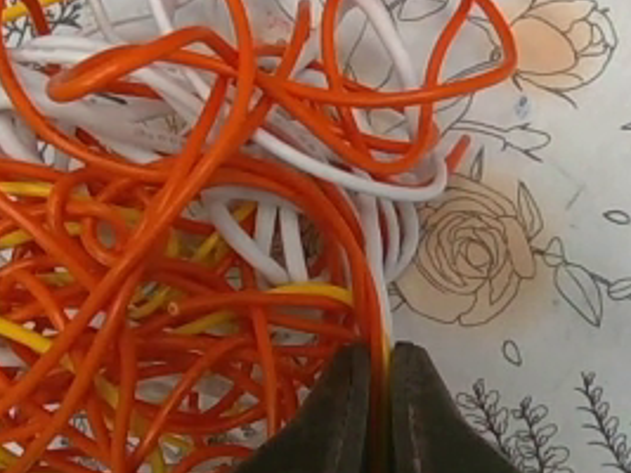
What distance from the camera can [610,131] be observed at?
155mm

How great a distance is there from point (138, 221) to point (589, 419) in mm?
86

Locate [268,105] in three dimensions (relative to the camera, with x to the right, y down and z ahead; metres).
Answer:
(-0.006, -0.017, 0.123)

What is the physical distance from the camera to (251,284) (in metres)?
0.14

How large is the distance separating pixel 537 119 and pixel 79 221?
80 millimetres

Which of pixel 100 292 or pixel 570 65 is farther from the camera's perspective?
pixel 570 65

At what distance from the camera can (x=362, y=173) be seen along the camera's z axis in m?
0.13

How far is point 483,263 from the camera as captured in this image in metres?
0.16

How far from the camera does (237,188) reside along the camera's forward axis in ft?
0.43

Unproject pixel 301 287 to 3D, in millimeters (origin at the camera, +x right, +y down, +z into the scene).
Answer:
(-2, 8, 137)

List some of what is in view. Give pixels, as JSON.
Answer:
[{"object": "cables", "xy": [131, 216]}]

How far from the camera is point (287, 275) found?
0.454 ft

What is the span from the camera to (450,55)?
163mm

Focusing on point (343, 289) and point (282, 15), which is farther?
point (282, 15)

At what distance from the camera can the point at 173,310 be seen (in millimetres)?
130

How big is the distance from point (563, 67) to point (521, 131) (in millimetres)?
13

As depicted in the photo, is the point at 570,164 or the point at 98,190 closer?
the point at 98,190

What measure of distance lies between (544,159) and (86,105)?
77mm
